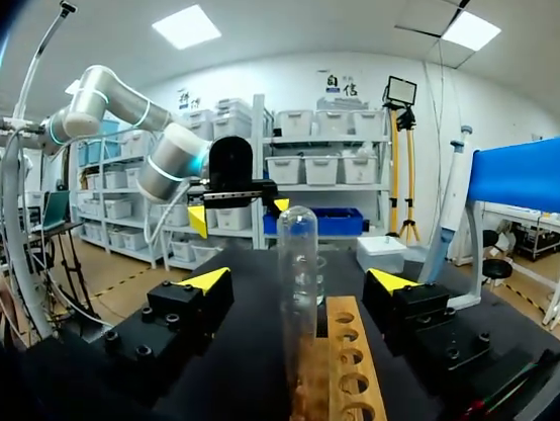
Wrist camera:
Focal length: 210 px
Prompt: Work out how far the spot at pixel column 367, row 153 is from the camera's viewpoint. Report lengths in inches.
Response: 58.9

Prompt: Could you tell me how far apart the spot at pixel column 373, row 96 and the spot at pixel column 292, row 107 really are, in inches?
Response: 37.6

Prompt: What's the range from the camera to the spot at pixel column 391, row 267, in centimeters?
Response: 45.4

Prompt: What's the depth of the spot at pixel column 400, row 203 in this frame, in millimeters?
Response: 2060

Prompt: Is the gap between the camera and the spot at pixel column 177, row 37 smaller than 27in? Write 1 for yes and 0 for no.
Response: 0

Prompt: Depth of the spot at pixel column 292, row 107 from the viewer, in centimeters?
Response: 222.4

